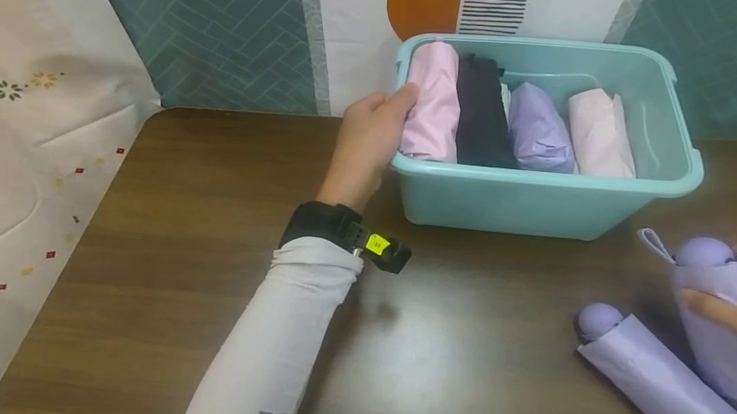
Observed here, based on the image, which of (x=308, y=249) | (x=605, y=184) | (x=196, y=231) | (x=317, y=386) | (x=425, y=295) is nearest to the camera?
(x=308, y=249)

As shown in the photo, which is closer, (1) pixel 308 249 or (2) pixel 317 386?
(1) pixel 308 249

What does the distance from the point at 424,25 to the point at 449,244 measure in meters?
0.28

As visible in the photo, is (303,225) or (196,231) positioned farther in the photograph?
(196,231)

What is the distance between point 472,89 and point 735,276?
0.30 metres

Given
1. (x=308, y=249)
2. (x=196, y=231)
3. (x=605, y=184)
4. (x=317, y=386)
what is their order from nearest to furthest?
(x=308, y=249) < (x=605, y=184) < (x=317, y=386) < (x=196, y=231)

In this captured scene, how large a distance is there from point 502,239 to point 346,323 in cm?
21.2

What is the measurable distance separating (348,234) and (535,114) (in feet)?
0.79

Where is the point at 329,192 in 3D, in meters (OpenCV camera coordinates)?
(-0.031, -0.013, 0.354)

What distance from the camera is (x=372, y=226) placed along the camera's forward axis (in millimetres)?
539

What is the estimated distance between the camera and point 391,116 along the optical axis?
15.37 inches

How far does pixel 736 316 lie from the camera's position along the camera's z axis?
0.34 meters

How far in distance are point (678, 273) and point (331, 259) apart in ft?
1.01

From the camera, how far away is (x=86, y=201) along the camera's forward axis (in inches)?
25.14

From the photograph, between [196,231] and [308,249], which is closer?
[308,249]

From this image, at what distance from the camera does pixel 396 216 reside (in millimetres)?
542

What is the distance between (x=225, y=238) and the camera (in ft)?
1.79

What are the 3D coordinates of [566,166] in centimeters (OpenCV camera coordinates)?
(18.2, -4.1, 39.6)

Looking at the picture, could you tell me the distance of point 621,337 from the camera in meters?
0.40

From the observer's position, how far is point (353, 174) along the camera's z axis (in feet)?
1.17

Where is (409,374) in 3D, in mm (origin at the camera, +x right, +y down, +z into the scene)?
(42, 187, 438)

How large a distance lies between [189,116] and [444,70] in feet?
1.32

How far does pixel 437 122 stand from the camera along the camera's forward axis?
1.338 feet
